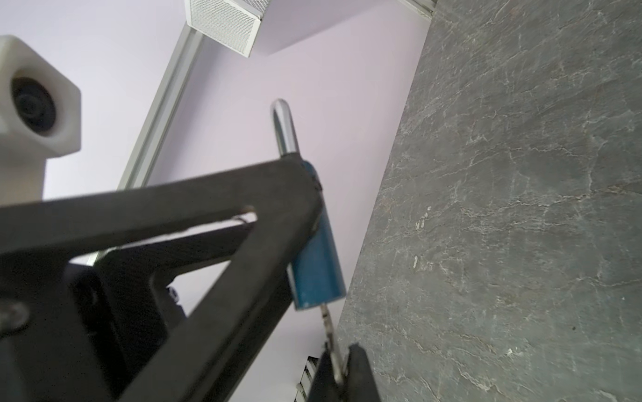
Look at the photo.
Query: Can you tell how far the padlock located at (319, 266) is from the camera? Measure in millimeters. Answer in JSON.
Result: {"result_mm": 78}
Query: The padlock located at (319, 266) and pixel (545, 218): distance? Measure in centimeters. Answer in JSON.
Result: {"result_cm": 26.5}
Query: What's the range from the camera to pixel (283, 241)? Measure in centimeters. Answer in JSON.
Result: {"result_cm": 7.3}
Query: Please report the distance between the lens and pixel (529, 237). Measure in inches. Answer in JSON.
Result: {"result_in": 10.6}
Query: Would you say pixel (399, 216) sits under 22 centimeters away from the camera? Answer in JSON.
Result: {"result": false}
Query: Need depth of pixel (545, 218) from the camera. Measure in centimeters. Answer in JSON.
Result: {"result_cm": 25.9}
